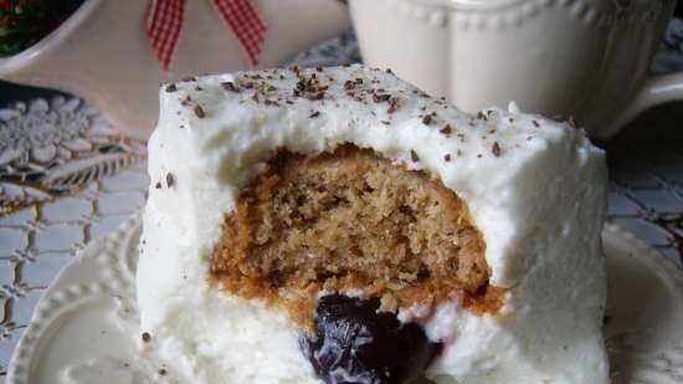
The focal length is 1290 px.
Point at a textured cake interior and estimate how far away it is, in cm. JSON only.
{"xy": [350, 235], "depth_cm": 22.6}
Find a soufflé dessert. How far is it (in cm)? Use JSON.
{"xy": [368, 237], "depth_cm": 22.6}
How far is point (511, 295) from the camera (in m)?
0.22
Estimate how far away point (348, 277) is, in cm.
22.7
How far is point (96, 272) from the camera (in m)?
0.25
